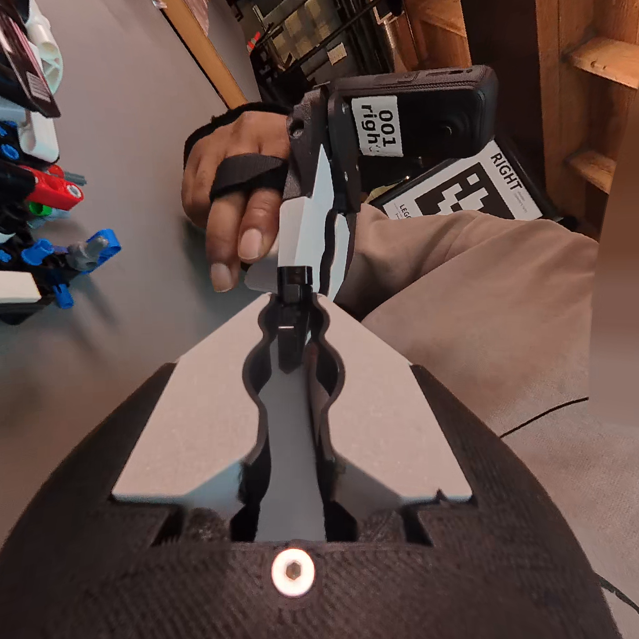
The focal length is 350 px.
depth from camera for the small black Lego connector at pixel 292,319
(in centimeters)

About 15.1 cm.

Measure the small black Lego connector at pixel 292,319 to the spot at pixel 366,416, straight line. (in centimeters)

About 7.7 cm.

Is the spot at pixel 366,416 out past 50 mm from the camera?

Yes.

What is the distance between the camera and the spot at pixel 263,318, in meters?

About 0.116 m.

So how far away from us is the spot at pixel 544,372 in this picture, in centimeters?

About 26.4 cm.

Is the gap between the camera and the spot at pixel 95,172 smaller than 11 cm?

No.

